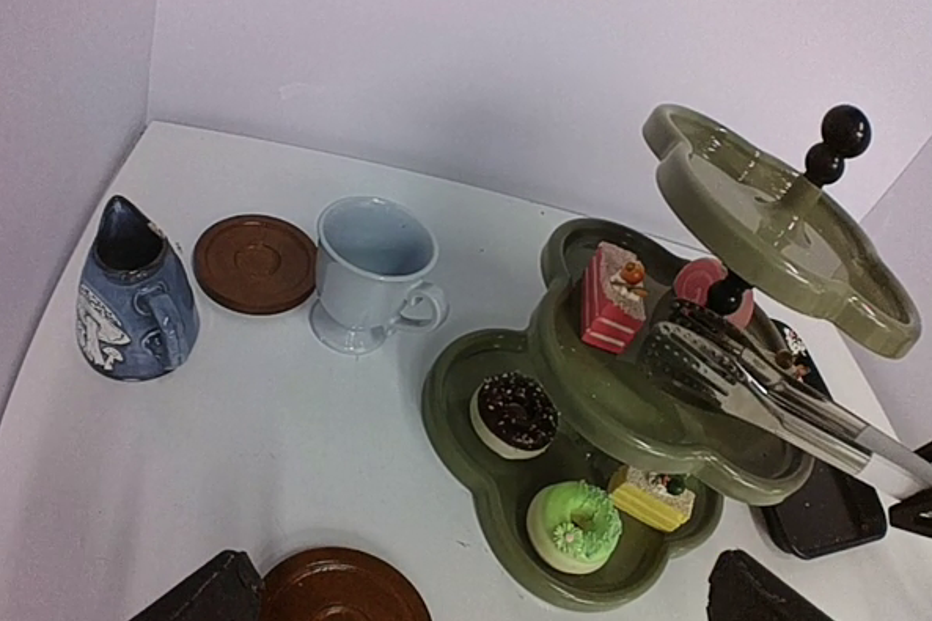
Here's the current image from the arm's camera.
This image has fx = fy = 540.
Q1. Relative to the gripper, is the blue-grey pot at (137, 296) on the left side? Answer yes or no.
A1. yes

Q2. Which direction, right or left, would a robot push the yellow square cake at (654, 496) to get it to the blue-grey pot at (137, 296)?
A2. left

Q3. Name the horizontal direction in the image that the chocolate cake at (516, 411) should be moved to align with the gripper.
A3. left

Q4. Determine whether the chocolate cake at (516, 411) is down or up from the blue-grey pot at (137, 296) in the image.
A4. down

